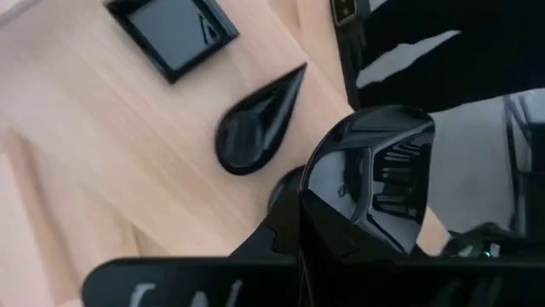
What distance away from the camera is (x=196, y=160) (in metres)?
0.209

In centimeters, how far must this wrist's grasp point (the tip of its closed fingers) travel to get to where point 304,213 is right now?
2.6

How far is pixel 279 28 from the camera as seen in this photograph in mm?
227

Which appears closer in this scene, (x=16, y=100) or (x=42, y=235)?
(x=16, y=100)

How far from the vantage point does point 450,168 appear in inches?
65.65

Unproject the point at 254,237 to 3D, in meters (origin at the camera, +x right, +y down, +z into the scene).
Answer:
(-0.005, 0.020, 0.067)

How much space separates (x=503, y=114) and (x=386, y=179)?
2272 mm

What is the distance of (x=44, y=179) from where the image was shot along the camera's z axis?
29.7 cm

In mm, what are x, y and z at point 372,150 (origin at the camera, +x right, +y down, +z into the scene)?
(44, -3, 125)

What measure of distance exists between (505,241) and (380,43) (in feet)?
1.362

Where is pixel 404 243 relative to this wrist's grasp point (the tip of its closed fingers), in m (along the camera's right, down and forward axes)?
(0.051, 0.022, 0.020)

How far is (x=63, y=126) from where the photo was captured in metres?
0.180

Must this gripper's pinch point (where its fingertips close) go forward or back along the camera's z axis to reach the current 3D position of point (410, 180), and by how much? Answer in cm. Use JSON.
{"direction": "forward", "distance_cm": 2.4}

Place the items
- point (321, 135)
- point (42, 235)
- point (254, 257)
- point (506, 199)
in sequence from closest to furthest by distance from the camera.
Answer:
point (254, 257) < point (321, 135) < point (42, 235) < point (506, 199)

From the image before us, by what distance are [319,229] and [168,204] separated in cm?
16.0

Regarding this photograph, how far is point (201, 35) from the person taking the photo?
19.6 cm

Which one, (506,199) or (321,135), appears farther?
(506,199)

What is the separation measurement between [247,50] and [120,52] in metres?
0.091

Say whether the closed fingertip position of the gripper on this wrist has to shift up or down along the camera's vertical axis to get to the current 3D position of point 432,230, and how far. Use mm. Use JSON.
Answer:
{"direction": "down", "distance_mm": 62}

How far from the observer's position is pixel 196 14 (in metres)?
0.196

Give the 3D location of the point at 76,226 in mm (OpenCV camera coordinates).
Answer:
(-225, 79, 309)

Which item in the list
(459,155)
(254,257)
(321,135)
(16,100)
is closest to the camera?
(254,257)

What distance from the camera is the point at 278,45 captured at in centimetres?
22.7

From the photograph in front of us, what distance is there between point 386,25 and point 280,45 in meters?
0.259

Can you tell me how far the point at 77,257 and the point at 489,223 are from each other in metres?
0.693

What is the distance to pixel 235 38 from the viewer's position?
21.6 centimetres
